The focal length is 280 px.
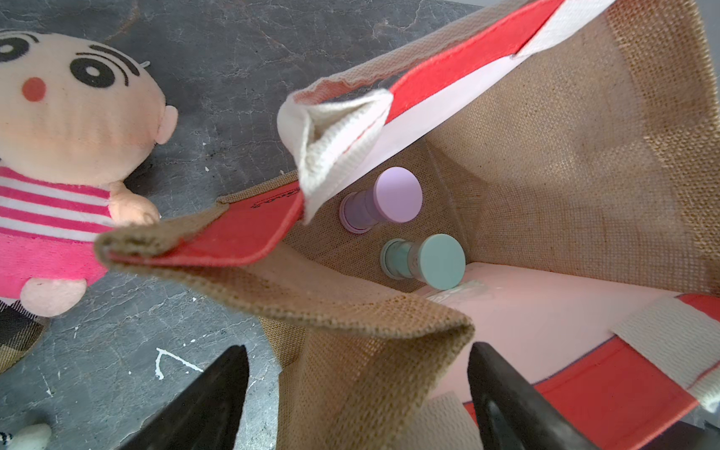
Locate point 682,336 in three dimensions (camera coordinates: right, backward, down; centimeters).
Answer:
(15.4, -13.9, 5.0)

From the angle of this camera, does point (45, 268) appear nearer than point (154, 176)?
Yes

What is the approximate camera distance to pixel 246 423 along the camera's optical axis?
10.85 inches

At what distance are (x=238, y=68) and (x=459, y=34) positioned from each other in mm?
270

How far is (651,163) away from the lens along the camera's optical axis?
163 mm

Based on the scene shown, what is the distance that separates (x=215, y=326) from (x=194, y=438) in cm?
22.8

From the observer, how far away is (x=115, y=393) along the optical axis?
246 millimetres

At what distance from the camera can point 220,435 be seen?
0.272ft

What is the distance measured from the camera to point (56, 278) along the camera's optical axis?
0.195 metres

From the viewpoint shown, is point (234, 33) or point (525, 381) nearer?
point (525, 381)

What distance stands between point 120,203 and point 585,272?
14.03 inches

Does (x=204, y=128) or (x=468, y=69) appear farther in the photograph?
(x=204, y=128)

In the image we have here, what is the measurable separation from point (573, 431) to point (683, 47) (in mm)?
175

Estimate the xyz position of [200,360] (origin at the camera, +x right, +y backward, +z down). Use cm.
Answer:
(-14.6, -26.6, 11.6)

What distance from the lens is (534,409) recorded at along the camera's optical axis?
0.226 feet

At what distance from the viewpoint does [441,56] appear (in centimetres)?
9.1

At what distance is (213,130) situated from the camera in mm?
278

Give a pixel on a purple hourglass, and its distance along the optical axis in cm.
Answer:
[392, 194], 22.0 cm
